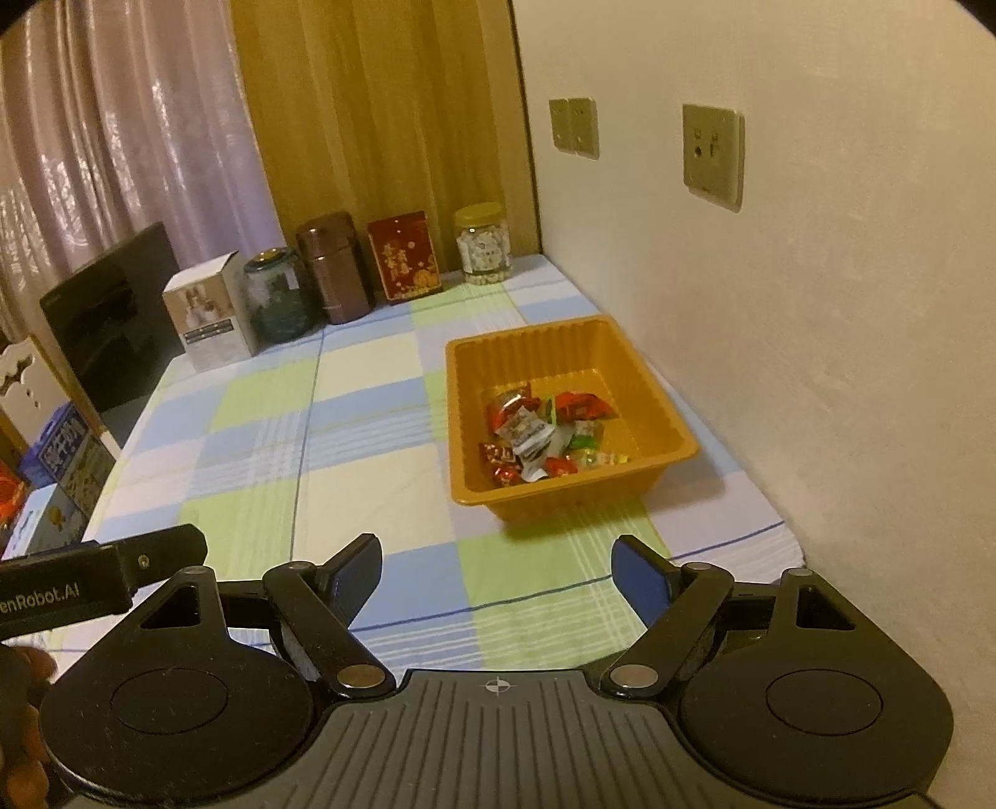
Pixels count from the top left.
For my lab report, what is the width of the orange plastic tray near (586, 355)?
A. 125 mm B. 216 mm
B. 216 mm
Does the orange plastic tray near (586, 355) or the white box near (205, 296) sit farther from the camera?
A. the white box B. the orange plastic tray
A. the white box
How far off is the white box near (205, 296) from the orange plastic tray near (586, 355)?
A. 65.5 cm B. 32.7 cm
A. 65.5 cm
